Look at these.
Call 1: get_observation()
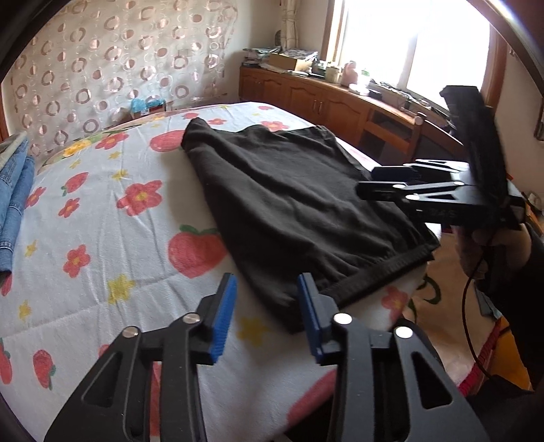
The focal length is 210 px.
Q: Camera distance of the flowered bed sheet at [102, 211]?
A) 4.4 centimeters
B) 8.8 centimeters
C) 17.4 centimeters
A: C
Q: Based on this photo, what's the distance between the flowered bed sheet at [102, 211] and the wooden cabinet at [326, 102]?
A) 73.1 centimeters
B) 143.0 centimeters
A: B
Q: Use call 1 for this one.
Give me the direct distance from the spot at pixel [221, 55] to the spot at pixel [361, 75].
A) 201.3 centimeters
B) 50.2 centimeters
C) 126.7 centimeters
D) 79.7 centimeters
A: C
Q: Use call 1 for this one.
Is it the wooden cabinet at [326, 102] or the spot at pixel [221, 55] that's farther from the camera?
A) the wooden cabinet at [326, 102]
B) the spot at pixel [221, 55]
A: B
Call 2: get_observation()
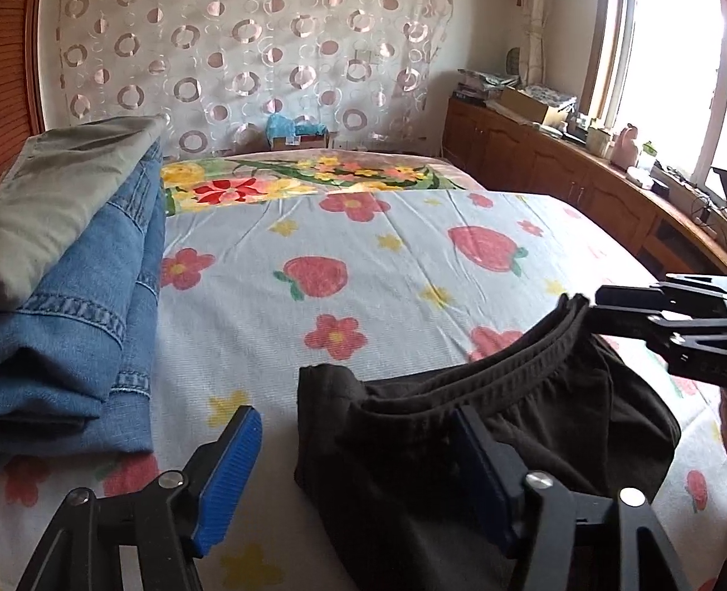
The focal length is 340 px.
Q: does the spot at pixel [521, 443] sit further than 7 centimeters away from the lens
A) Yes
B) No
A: A
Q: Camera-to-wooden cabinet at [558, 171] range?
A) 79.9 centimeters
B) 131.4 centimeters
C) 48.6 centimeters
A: B
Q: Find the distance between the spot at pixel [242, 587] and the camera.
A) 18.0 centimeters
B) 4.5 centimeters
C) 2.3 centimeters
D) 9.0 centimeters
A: D
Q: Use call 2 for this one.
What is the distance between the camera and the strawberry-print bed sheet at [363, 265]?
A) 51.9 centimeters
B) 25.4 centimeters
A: B
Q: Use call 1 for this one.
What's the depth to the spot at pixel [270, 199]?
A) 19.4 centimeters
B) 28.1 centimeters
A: A
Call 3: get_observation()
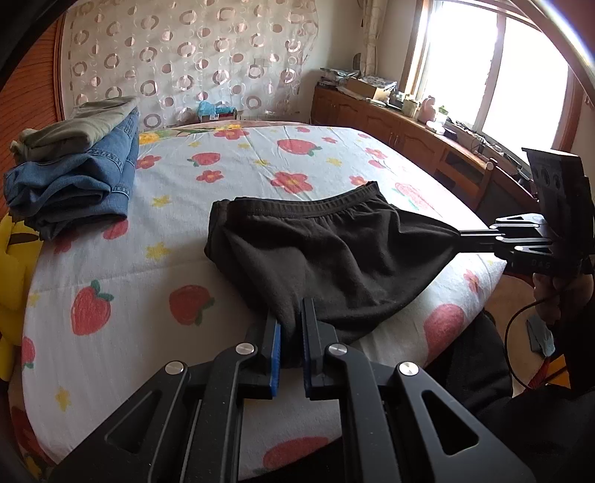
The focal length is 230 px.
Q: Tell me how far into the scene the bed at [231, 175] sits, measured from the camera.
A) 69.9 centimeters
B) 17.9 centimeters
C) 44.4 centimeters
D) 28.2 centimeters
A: D
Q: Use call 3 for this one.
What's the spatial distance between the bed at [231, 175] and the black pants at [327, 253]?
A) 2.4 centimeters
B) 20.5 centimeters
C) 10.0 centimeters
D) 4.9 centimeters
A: B
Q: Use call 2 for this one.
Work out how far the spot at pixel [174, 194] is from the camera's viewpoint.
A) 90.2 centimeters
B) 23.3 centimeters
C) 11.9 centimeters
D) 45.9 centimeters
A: A
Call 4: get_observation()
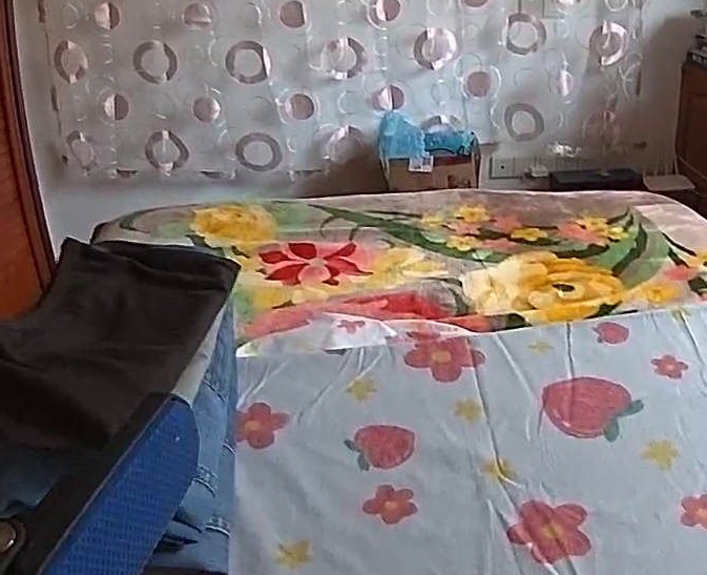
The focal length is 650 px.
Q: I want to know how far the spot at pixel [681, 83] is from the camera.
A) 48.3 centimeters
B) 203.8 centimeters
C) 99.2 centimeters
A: B
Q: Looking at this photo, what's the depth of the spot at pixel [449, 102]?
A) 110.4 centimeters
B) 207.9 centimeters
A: B
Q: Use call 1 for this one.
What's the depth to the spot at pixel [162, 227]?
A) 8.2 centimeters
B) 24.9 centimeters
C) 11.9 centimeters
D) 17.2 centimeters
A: D
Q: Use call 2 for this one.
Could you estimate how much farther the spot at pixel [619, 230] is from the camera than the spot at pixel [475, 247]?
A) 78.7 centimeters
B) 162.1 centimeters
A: A
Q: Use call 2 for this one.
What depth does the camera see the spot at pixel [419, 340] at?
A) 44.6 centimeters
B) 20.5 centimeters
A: B
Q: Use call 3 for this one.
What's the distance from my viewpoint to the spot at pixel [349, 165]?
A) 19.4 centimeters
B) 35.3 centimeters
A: B
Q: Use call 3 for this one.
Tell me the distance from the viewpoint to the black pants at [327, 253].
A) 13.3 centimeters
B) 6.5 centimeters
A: A
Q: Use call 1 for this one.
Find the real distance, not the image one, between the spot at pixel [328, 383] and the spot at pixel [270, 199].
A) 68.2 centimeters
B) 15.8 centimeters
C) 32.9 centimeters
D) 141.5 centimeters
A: B
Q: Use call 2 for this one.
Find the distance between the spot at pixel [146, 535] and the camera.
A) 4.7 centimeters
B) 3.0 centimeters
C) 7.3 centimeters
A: A
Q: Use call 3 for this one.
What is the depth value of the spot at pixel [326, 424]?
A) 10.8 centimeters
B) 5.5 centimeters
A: A
